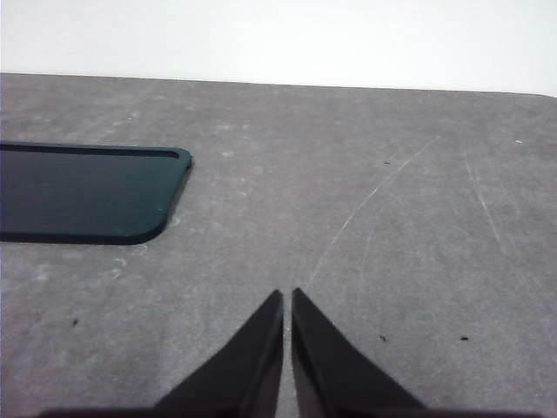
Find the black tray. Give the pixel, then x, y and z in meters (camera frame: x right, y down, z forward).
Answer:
[79,192], at (-0.195, -0.014, 0.374)

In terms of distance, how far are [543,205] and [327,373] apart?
1.354 ft

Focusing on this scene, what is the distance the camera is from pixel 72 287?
280 millimetres

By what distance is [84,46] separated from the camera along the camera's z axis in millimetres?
655

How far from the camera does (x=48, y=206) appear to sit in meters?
0.352

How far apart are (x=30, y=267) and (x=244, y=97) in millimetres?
419

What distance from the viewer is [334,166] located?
1.477 ft

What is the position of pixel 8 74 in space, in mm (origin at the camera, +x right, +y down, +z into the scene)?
(-471, -227, 667)

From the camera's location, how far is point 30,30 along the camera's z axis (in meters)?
0.641

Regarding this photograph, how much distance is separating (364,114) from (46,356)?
0.497 meters

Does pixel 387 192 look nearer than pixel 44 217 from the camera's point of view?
No

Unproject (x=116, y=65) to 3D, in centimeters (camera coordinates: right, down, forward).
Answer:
(-28.8, -24.2, 67.3)

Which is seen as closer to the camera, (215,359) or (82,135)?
(215,359)

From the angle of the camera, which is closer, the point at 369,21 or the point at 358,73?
the point at 369,21

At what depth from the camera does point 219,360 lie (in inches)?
3.19

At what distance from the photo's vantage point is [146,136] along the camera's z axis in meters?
0.492

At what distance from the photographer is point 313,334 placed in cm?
9.1

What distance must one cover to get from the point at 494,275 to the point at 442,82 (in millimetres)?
481
